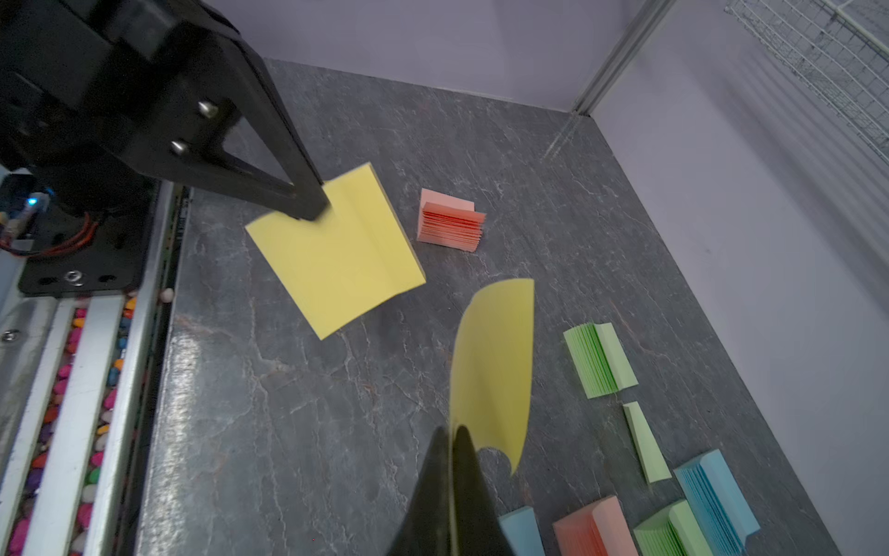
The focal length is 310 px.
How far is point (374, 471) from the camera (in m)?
0.268
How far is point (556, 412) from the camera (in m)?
0.348
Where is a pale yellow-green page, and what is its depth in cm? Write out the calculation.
Position in the image: (344, 261)
Endpoints: (282, 283), (397, 219)
Size in the image = √((397 - 282)² + (283 - 219)²) = 132 px
Actual size ≈ 7.3 cm
Depth = focal length × actual size / size in the image = 310 × 7.3 / 132 = 17.1 cm
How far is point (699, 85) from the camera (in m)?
0.538
